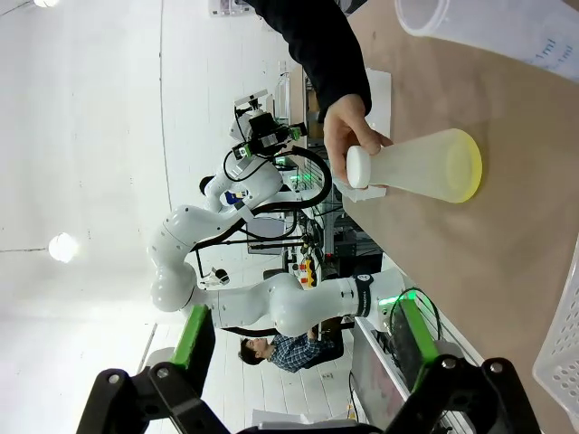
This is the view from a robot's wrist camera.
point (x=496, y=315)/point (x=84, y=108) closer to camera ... Point (x=496, y=315)
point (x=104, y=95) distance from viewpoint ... 13 ft
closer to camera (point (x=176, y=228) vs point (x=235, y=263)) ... Point (x=176, y=228)
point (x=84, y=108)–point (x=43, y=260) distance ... 9 ft
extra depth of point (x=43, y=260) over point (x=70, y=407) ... 7 ft
